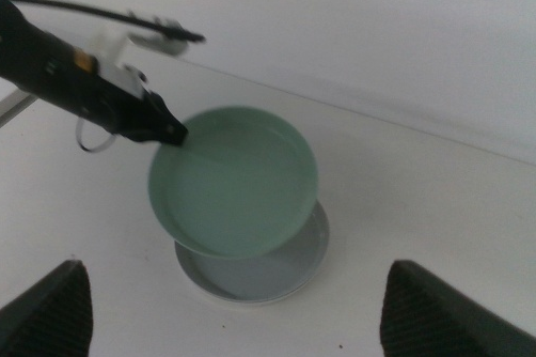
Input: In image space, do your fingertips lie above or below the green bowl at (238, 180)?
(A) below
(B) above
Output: A
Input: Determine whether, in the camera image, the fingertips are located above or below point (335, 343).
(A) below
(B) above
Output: B
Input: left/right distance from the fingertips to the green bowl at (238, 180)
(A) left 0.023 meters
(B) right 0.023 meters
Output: B
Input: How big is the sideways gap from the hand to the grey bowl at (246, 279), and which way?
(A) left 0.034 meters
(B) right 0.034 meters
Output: B
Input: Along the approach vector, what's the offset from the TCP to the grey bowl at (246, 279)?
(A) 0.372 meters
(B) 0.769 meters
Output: A
